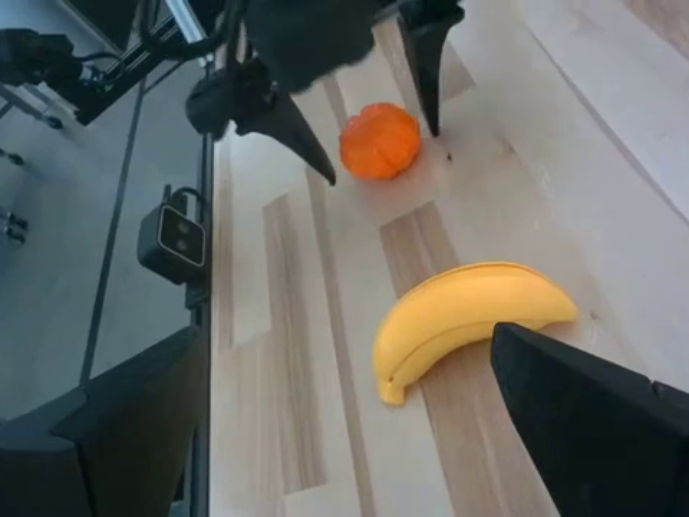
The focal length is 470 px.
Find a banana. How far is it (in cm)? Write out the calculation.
Location: (464, 323)
Endpoints: (372, 362), (545, 277)
Size in pixels = √((545 − 372)² + (362 − 277)²) = 193 px
Actual size ≈ 8.7 cm
Depth = focal length × actual size / size in pixels = 470 × 8.7 / 193 = 21.2 cm
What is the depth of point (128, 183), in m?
2.66
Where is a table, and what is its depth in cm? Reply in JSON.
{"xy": [649, 171], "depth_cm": 21.6}
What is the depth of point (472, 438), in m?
0.21
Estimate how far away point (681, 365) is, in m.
0.18
